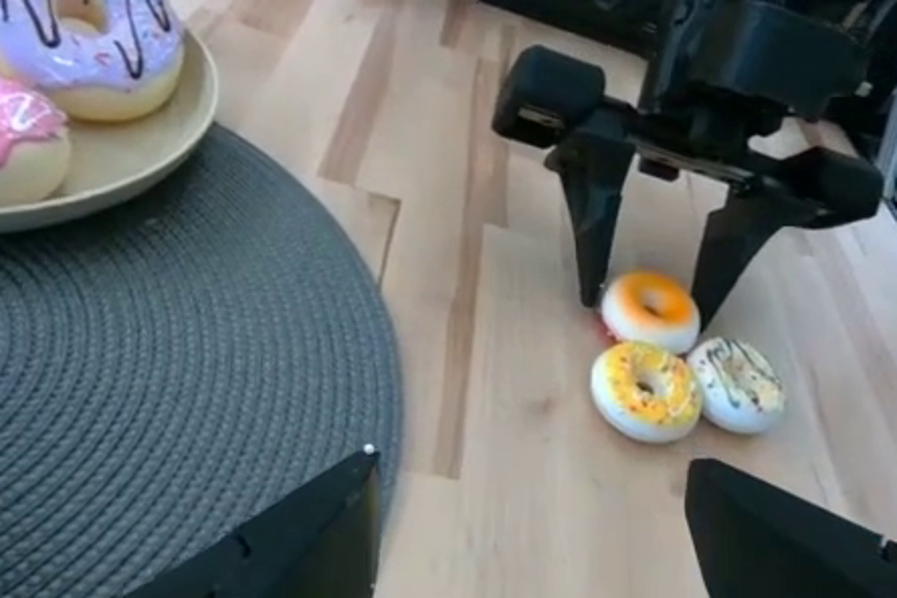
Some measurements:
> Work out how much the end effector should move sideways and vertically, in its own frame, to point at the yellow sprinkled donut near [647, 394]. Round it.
6 centimetres right, 5 centimetres down
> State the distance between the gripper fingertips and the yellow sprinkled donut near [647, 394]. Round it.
17 centimetres
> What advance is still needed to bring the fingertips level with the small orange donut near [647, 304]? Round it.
21 centimetres
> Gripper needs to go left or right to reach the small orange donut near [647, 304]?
right
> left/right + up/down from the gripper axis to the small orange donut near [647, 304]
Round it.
7 centimetres right, 2 centimetres down
